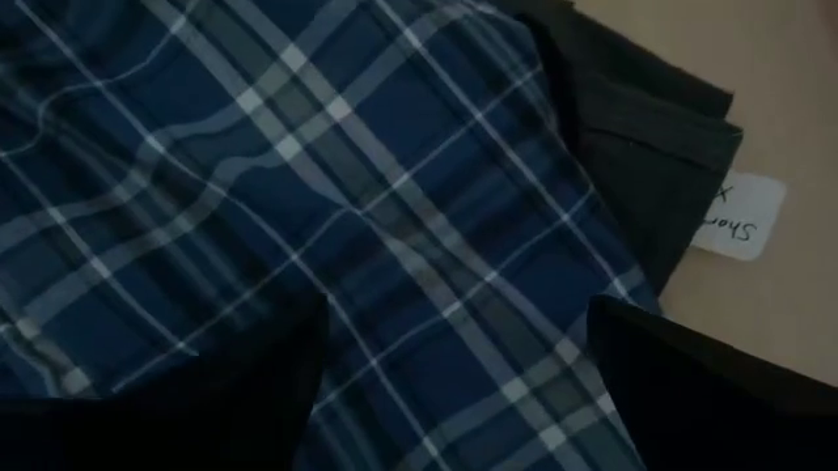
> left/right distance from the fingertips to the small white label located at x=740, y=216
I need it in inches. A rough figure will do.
Close to 5 in right.
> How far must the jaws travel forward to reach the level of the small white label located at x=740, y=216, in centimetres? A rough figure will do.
About 9 cm along the axis.
